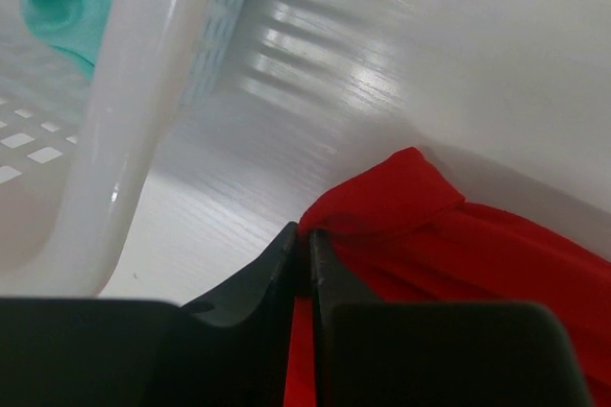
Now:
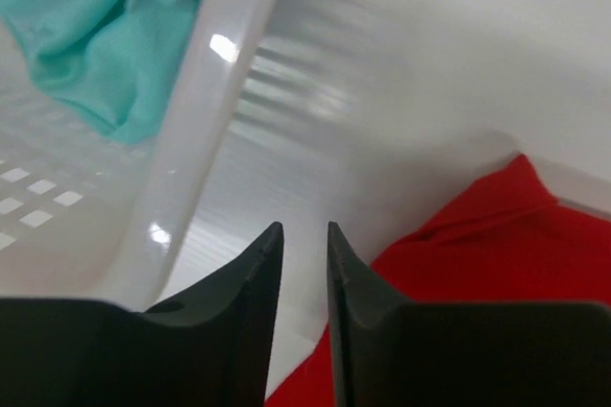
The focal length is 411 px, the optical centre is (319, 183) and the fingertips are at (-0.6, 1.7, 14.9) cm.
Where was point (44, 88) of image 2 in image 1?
[40, 33]
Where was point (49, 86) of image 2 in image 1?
[46, 31]
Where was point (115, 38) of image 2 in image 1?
out of view
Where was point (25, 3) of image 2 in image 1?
out of view
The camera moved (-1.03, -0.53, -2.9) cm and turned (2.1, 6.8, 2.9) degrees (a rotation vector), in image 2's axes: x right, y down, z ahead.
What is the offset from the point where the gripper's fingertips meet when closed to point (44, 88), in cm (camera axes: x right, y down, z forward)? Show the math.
Match in image 1: (40, 33)
Lens distortion: small
Corrected for the turn = (40, 33) rotated by (-2.1, -6.8, -2.9) degrees = (-41, 53)
Disparity in x = -41 - 44 = -85 px
Pixels from centre = -41 - 319 = -360 px
Depth = (focal length × move right - pixels from centre × move ahead) / disparity = (411 × (-1.03) - (-360) × (-2.9)) / (-85) = (-423.33 - 1044) / (-85) = -1467.33 / (-85) = 17.3 cm
Right of the camera ≈ -11.8 cm
Down from the camera ≈ -4.0 cm
Offset = (right, down, depth) - fingertips = (-11.8, -4.0, 17.3) - (-0.6, 1.7, 14.9) = (-11.2, -5.7, 2.4) cm
Between the fingers? no
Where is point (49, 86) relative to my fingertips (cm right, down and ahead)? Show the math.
Match in image 1: (46, 31)
Lens distortion: small
Corrected for the turn = (46, 31) rotated by (-2.1, -6.8, -2.9) degrees = (-34, 51)
Disparity in x = -34 - 49 = -83 px
Pixels from centre = -34 - 319 = -353 px
Depth = (focal length × move right - pixels from centre × move ahead) / disparity = (411 × (-1.03) - (-353) × (-2.9)) / (-83) = (-423.33 - 1023.7) / (-83) = -1447.03 / (-83) = 17.4 cm
Right of the camera = (x - centre x) × depth / focal length = (49 - 319) × 17.4 / 411 = -11.4 cm
Down from the camera = (y - centre y) × depth / focal length = (86 - 183) × 17.4 / 411 = -4.1 cm
Offset = (right, down, depth) - fingertips = (-11.4, -4.1, 17.4) - (-0.6, 1.7, 14.9) = (-10.8, -5.8, 2.5) cm
Between the fingers? no
